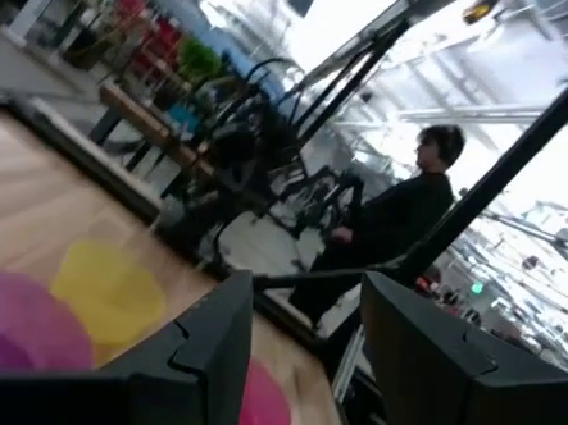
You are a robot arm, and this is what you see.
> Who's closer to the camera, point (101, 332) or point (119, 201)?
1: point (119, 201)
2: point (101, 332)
2
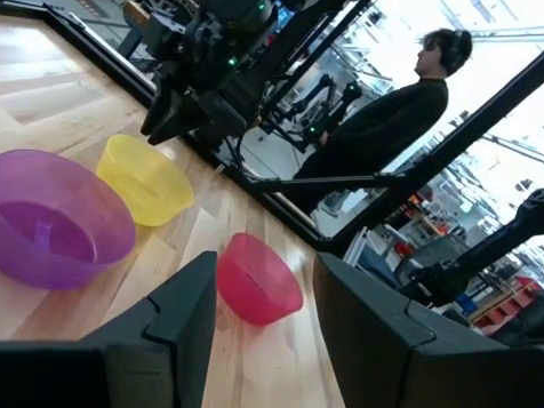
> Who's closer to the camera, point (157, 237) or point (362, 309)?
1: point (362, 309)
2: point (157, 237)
1
